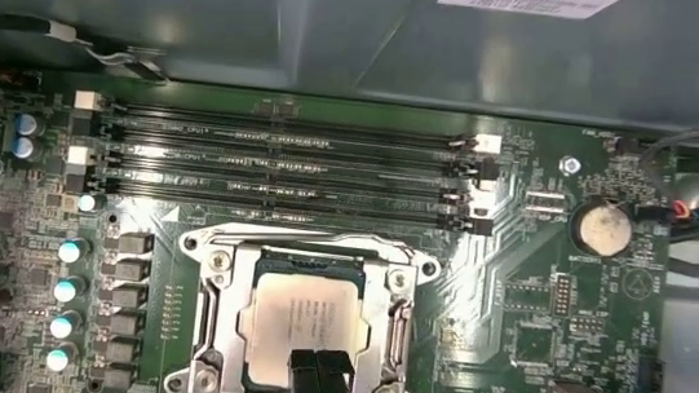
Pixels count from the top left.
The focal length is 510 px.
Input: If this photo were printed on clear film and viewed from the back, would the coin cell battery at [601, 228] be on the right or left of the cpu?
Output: left
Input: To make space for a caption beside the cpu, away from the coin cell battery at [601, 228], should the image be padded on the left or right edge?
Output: left
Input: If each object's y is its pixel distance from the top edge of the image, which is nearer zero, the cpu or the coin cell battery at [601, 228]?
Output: the coin cell battery
